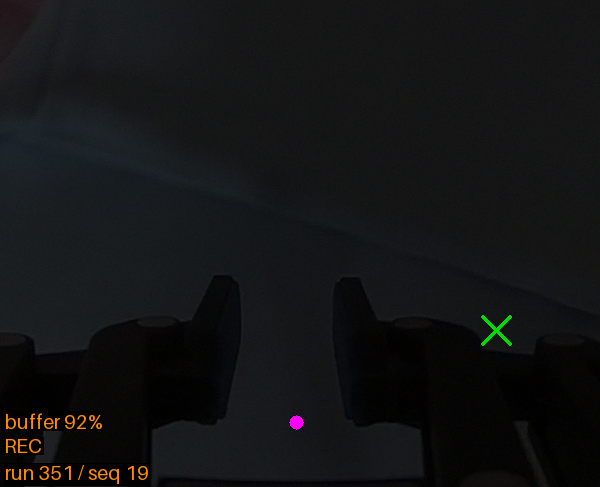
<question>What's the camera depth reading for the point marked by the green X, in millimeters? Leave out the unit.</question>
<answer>230</answer>
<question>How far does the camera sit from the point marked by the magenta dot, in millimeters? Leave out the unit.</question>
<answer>194</answer>
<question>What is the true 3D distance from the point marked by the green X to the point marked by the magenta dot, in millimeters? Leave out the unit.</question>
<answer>80</answer>
